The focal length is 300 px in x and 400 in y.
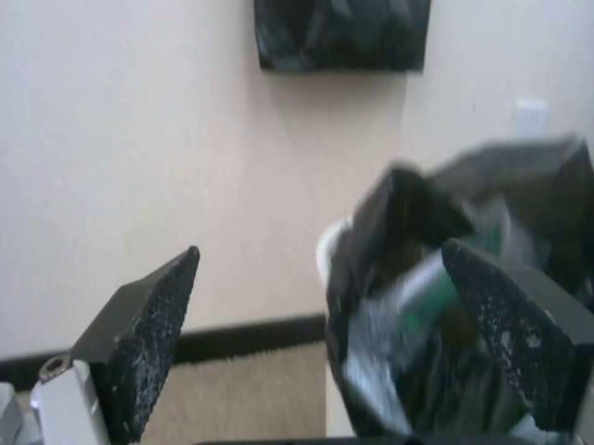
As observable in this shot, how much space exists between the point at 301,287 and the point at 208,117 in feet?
0.986

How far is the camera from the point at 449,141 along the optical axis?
0.606 meters

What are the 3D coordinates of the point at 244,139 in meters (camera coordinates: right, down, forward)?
(-0.089, -0.108, 0.509)

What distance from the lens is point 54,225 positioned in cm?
45.9

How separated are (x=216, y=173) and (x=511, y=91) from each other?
0.592m

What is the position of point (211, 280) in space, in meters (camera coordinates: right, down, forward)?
(-0.157, 0.077, 0.558)

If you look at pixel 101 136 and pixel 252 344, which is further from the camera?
pixel 252 344

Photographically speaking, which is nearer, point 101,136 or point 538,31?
point 101,136

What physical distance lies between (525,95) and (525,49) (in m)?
0.070

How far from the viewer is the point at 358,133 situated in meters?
0.563

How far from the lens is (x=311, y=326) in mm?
638

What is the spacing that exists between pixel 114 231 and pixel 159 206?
0.253 feet

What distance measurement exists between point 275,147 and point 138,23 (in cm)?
23.9

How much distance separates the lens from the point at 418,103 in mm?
571

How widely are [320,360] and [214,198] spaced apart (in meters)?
0.321

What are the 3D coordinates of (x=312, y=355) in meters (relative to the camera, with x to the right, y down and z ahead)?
(0.031, 0.201, 0.624)

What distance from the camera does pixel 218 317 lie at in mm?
577

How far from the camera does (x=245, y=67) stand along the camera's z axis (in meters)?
0.470

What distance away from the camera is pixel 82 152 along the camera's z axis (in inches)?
17.22

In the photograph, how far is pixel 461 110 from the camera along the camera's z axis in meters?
0.595
